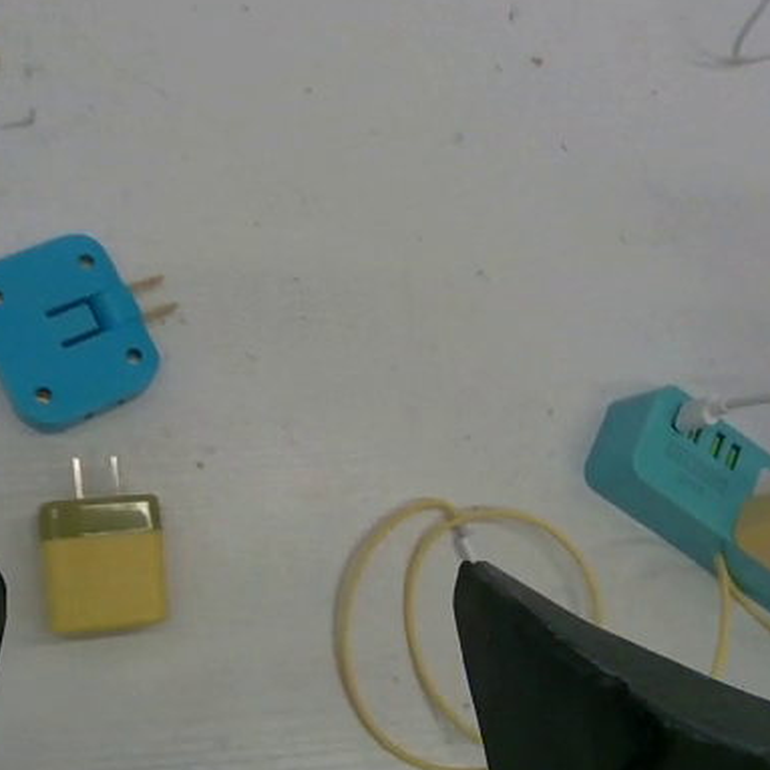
The lateral correction needed for the plug @ <103, 539> is to the left.
The gap between the jaw tips and the teal power strip is about 25.4 cm.
By my estimate, the plug @ <103, 539> is 26.0 cm from the camera.
